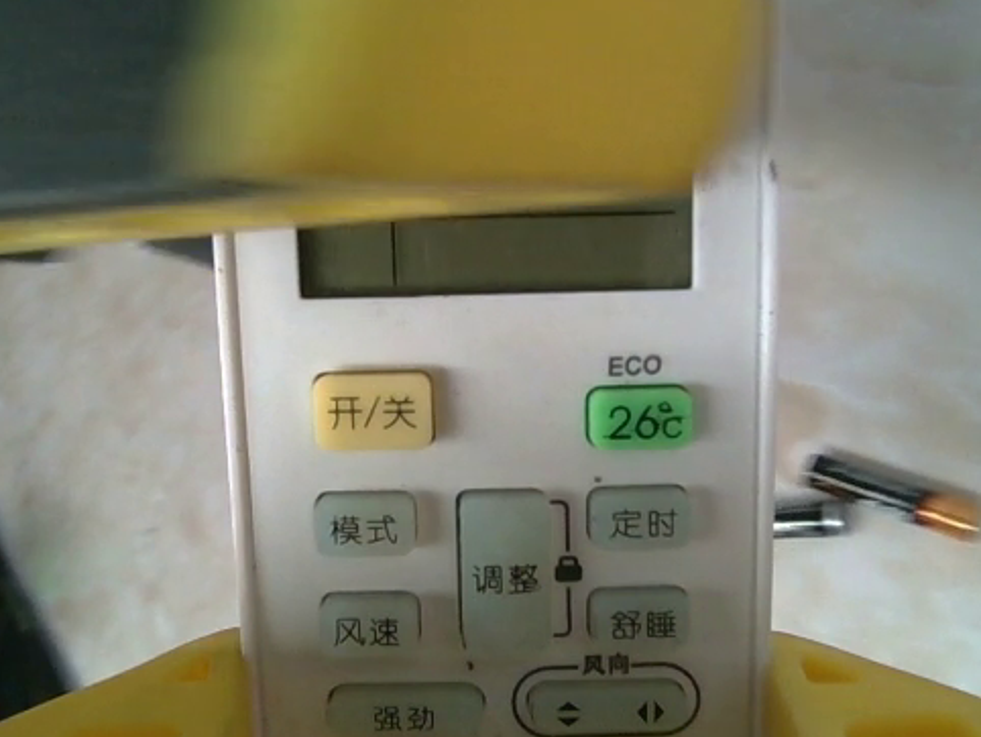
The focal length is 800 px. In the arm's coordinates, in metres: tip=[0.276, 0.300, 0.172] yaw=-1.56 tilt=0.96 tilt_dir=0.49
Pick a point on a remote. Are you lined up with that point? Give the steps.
Remote: at (501, 493)
Going straight down, the gripper lands at: (486, 679)
Offset right in the picture ≈ 0.015 m
Offset up in the picture ≈ 0.017 m
Picture right, in the arm's axes = (cos(yaw), sin(yaw)) = (cos(-1.56), sin(-1.56)) = (0.011, -1.000)
Picture up, in the arm's axes = (-sin(yaw), cos(yaw)) = (1.000, 0.011)
Move = offset right × picture right + offset up × picture up = 0.015 × (0.011, -1.000) + 0.017 × (1.000, 0.011) = (0.017, -0.015) m
Target = tip + move = (0.276, 0.300) + (0.017, -0.015) = (0.293, 0.285) m
Distance to move = √(0.017² + (-0.015)²) = 0.023 m
Lined up (within 0.02 m)? 0.023 ≥ 0.02, so no
